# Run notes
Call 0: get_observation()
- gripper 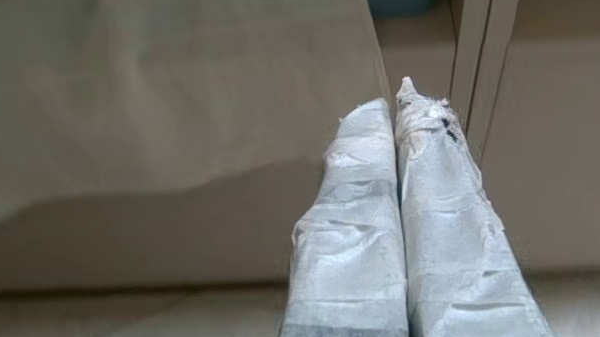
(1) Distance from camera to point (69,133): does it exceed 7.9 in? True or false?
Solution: true
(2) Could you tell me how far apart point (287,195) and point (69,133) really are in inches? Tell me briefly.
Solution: Just about 7.9 in.
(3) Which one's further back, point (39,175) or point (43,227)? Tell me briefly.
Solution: Farther: point (43,227)
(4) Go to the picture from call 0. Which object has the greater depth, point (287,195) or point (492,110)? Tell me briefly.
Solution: Farther: point (287,195)
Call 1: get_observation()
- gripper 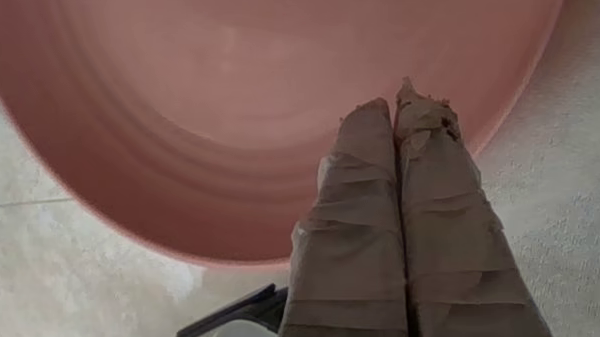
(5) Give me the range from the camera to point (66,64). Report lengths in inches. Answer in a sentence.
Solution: The depth is 8.7 in.
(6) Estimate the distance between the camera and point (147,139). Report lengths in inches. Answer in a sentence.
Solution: Point (147,139) sits about 8.3 in away.
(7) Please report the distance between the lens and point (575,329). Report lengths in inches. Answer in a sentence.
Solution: It's 6.5 in away.
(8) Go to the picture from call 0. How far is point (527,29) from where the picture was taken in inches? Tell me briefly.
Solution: Maybe 15.5 in.
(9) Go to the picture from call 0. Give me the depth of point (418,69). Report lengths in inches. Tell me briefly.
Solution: About 16.5 in from the camera.
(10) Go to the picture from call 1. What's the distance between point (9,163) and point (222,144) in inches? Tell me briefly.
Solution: Best guess: 38.4 in.
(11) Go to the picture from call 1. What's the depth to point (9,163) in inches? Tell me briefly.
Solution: Roughly 42.0 in.
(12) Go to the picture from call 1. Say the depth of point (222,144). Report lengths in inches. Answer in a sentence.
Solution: Point (222,144) sits about 7.7 in away.
